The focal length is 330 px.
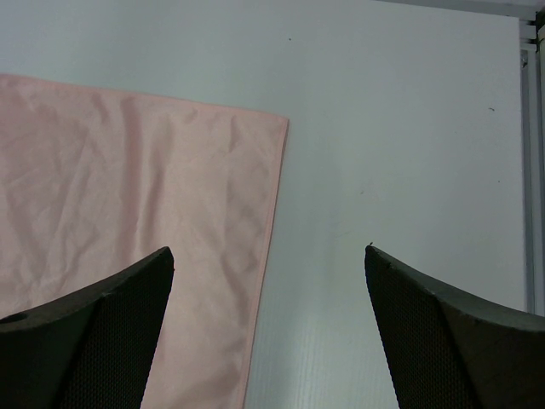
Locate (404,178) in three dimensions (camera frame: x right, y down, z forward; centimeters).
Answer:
(14.9, -3.0, 37.2)

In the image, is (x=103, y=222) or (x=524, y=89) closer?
(x=103, y=222)

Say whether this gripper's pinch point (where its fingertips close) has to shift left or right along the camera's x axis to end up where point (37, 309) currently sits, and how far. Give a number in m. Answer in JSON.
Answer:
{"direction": "left", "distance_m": 0.057}

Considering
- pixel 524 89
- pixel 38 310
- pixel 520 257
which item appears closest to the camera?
pixel 38 310

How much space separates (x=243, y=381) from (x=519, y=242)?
12.81 inches

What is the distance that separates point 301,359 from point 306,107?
276 millimetres

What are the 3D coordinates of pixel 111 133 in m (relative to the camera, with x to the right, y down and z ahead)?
(-0.186, -0.084, 0.385)

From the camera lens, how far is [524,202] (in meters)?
0.365

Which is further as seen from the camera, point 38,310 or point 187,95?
point 187,95

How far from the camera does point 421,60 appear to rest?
40.6 cm

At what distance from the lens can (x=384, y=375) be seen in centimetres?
32.8

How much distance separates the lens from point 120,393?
0.320 feet

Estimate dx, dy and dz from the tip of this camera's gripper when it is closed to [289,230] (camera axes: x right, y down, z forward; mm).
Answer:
(22, 6, 212)

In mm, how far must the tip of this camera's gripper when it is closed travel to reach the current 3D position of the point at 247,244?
210

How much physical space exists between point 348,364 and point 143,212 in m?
0.266

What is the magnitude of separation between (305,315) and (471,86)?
0.333 metres

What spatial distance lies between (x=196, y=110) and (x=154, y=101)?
5.2 cm

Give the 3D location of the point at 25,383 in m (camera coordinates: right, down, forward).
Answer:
(-0.046, 0.033, 0.061)

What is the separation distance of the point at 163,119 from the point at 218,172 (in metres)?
0.093

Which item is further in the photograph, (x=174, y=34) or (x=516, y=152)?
(x=174, y=34)

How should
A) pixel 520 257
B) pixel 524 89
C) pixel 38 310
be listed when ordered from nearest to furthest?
pixel 38 310 < pixel 520 257 < pixel 524 89

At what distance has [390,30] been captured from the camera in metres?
0.416

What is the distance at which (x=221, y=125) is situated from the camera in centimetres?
38.6

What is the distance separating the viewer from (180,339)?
336mm

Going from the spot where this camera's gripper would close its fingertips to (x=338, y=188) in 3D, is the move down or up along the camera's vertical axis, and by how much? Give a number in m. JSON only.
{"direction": "up", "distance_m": 0.039}

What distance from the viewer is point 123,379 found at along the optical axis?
99 millimetres

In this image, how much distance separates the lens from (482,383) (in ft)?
0.219
